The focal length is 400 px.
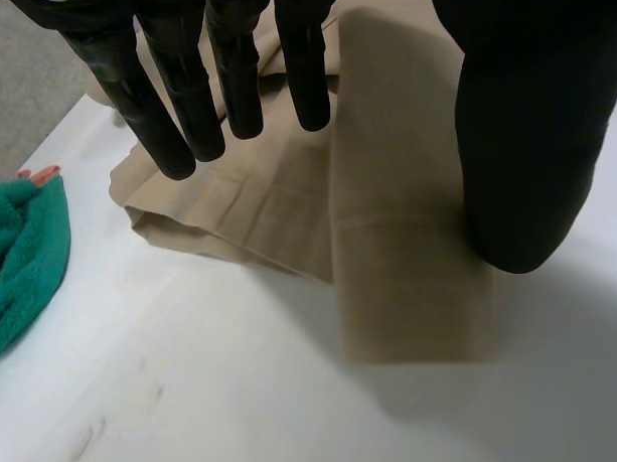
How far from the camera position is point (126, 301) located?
232mm

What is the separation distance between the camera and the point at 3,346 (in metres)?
0.274

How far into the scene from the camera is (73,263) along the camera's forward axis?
29.4 centimetres

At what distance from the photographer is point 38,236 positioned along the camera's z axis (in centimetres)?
33.9

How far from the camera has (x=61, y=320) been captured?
0.252 metres

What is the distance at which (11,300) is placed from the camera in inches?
11.09

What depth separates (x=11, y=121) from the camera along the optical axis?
57.9 cm

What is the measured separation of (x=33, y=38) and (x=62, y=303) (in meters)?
0.491

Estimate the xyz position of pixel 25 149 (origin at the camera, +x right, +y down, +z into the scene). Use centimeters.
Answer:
(-43.7, -12.6, 60.3)

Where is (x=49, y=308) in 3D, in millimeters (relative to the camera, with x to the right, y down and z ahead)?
(-176, 53, 265)

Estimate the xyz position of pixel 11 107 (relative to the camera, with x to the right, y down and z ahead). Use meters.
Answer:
(-0.435, -0.182, 0.572)

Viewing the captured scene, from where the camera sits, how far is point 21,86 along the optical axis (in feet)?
1.868

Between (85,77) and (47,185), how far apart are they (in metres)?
0.288

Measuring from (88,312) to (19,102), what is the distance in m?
0.501

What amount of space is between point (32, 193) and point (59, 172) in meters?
0.055

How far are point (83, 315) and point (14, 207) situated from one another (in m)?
0.201

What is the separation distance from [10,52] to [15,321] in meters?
0.463

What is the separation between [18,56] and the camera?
0.554 metres
